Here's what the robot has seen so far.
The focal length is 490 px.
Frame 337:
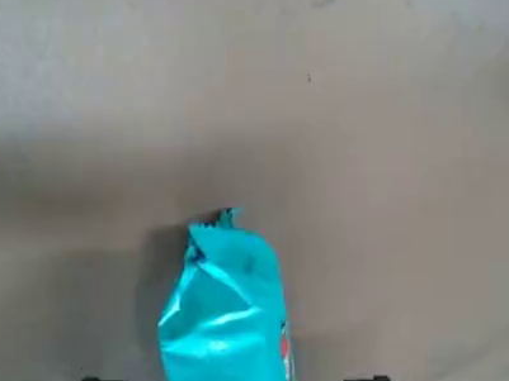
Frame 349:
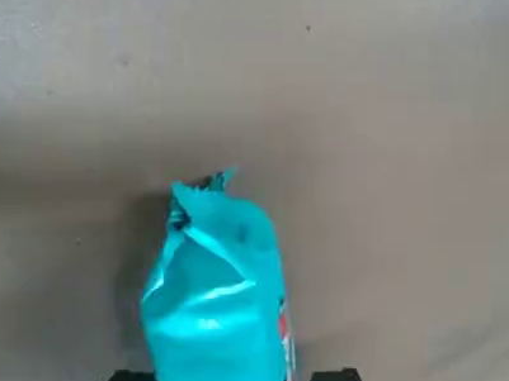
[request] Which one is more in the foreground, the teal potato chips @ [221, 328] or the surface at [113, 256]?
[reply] The teal potato chips @ [221, 328].
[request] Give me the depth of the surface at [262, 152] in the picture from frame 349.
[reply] 6.8 in.
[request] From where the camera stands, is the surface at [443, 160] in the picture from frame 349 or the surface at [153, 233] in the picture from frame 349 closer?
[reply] The surface at [153, 233] in the picture from frame 349.
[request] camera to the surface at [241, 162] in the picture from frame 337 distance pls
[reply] 7.3 in.
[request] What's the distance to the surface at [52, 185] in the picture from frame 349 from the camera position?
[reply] 5.8 in.
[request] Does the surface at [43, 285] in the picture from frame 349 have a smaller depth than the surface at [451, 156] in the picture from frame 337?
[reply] Yes.
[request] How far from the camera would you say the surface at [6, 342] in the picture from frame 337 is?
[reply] 6.4 in.
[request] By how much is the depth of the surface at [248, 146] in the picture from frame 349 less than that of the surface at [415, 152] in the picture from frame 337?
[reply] 1.8 in.
